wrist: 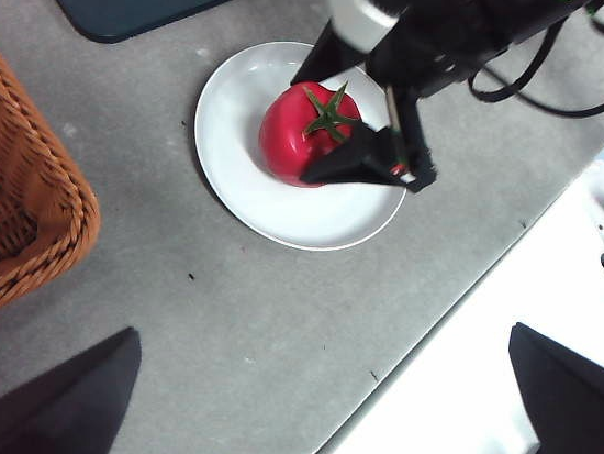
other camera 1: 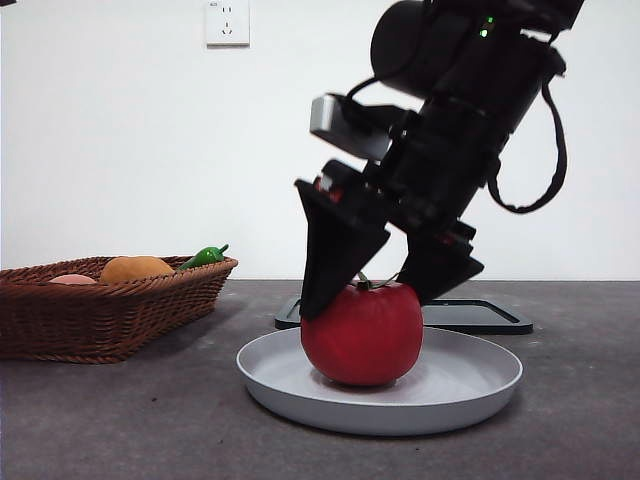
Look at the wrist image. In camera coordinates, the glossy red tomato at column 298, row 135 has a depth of 0.353 meters.
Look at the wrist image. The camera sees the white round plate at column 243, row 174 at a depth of 0.399 meters.
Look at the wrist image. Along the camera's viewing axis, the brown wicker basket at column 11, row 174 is 0.326 meters out.
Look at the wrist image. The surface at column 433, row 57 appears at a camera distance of 0.277 meters.
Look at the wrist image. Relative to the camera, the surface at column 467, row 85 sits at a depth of 0.511 meters.
